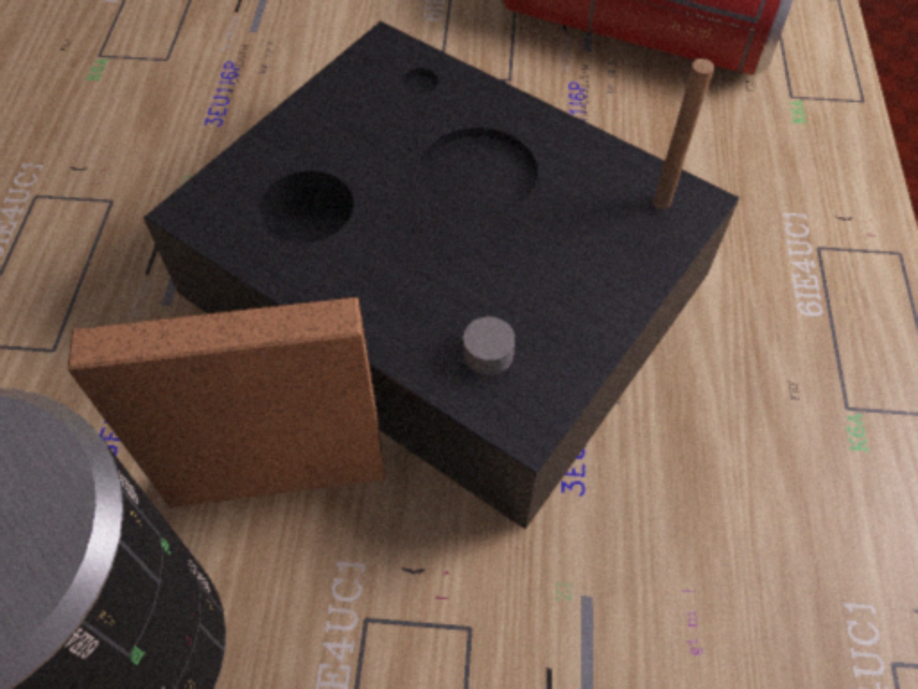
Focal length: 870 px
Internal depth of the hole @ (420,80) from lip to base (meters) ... 0.004 metres
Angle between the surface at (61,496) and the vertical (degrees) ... 90 deg
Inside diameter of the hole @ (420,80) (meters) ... 0.015 metres
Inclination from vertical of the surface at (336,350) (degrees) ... 0 deg
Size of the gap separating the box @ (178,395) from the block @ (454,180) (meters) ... 0.005 metres
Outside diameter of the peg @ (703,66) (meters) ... 0.006 metres
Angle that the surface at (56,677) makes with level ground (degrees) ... 90 deg
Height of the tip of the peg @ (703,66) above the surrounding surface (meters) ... 0.061 metres
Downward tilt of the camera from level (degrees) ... 58 deg
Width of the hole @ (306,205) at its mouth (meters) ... 0.034 metres
